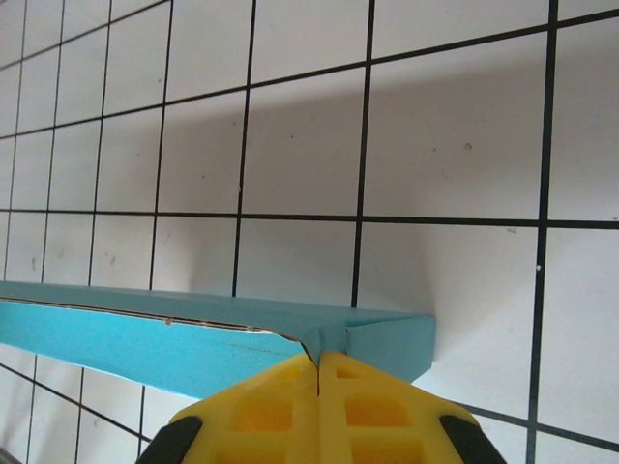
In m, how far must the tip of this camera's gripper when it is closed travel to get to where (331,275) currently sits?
0.157

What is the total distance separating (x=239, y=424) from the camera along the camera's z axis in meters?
0.068

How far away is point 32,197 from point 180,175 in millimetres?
271

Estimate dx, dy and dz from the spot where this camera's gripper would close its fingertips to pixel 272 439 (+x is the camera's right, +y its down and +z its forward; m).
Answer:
(-0.008, -0.003, -0.035)

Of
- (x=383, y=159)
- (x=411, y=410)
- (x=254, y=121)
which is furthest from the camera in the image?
(x=254, y=121)

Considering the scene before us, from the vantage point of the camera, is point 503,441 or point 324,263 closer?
point 503,441

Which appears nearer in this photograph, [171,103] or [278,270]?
[278,270]

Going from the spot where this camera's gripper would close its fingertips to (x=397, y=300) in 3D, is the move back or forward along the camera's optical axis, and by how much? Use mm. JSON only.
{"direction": "forward", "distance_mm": 133}

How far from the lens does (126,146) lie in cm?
37.3

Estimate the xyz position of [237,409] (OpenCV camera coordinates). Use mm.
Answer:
(-13, 31, 68)

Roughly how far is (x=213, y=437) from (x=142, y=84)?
383mm

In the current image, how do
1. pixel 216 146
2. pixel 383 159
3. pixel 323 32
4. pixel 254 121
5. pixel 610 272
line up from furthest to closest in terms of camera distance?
pixel 216 146
pixel 254 121
pixel 323 32
pixel 383 159
pixel 610 272

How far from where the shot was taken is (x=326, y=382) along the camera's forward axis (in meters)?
0.075

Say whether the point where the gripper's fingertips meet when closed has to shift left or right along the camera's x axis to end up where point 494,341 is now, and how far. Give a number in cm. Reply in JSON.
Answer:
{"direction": "right", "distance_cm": 9.5}

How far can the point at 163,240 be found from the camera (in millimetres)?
337

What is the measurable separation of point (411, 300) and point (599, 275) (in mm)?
90

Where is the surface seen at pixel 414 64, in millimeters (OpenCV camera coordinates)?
(63, -103, 227)

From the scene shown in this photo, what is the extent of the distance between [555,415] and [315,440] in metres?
0.181

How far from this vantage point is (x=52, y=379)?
423 mm

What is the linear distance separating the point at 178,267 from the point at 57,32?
0.359 metres

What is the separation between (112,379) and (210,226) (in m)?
0.192

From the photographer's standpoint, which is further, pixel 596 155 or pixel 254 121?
pixel 254 121

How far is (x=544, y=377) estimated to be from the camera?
7.31 inches

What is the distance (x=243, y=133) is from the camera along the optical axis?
0.969 feet

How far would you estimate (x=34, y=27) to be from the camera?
0.489 m

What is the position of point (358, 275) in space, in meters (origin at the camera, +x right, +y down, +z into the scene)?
(0.031, 0.024, 0.240)

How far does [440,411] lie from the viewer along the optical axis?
0.064 meters
